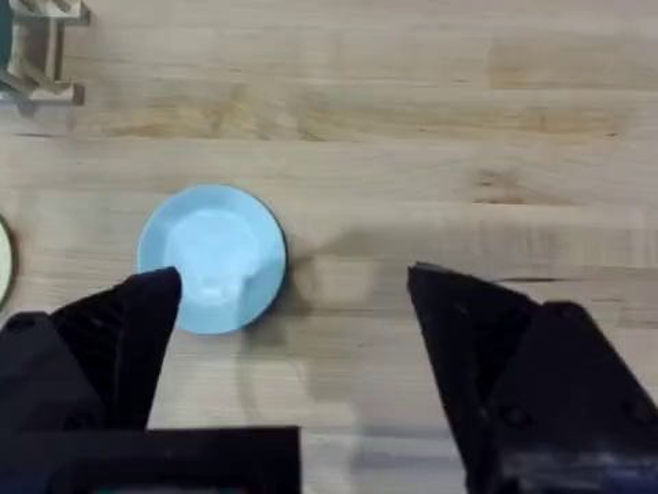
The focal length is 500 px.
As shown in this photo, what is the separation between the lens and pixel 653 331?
39.3 cm

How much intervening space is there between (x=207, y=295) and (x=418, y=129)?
0.209m

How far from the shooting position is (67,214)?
0.385 meters

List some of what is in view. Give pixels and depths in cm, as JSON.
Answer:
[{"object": "blue plate", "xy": [213, 258], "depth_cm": 38.1}]

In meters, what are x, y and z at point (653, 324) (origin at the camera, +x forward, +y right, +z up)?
(0.394, 0.241, -0.058)

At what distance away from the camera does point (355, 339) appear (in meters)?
0.386

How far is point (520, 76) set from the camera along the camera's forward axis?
403 millimetres

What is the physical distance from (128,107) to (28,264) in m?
0.148

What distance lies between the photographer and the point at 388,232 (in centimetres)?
39.2

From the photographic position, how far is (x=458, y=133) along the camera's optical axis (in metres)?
0.399

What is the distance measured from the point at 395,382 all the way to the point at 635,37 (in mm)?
327

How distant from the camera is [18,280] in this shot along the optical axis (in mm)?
380

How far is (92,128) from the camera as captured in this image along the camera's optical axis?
390 mm

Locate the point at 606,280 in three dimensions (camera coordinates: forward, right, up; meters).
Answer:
(0.395, 0.208, -0.025)

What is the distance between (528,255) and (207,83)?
0.933 feet
